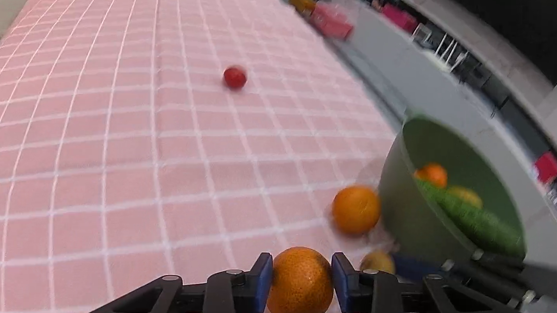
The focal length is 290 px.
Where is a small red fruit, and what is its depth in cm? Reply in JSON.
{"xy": [234, 77], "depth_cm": 32.8}
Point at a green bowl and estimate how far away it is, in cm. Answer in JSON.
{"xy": [393, 180], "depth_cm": 25.1}
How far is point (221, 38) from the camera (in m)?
0.42
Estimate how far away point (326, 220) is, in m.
0.27
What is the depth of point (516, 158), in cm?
113.2
